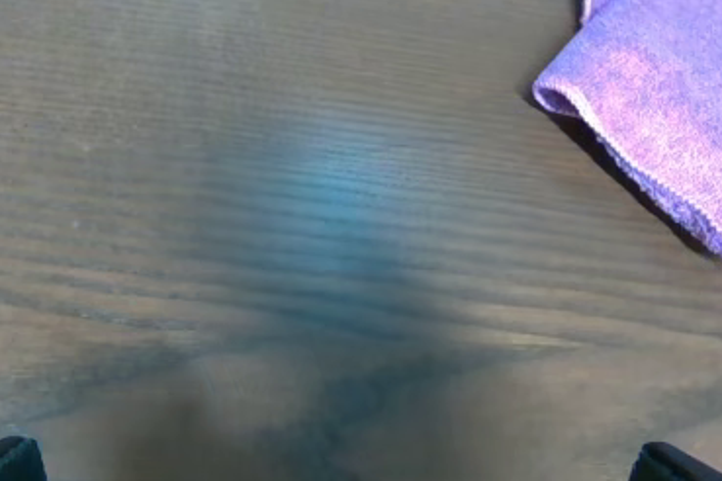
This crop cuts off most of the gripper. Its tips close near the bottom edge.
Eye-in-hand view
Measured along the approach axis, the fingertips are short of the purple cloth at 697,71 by 8 in.
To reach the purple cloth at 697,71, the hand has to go right.
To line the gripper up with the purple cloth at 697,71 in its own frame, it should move 6 in right and 1 in up.
